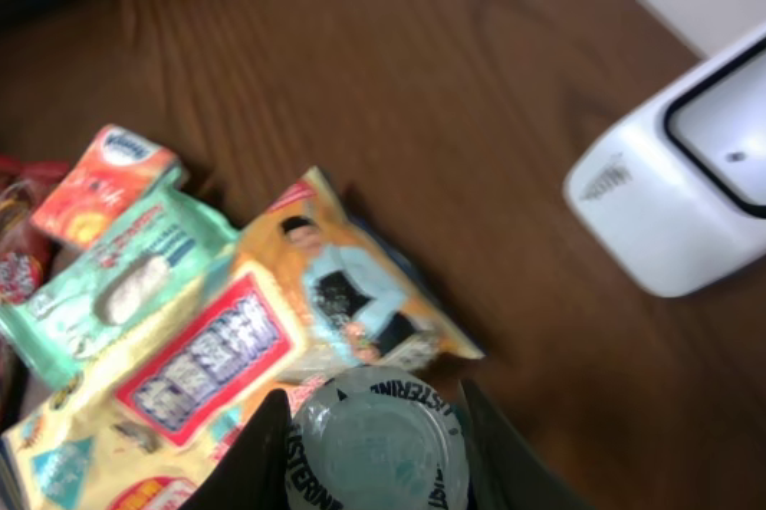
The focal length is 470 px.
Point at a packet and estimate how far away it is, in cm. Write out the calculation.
Position in the image: (124, 164)
Edges: (50, 234), (145, 139)
Span in the image = sqrt((145 - 50)^2 + (234 - 139)^2) = 134 px
Real span ≈ 7.5 cm
Depth = focal length * real span / span in the image = 470 * 7.5 / 134 = 26.3 cm
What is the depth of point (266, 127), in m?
0.312
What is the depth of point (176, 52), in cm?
34.0
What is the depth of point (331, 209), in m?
0.241
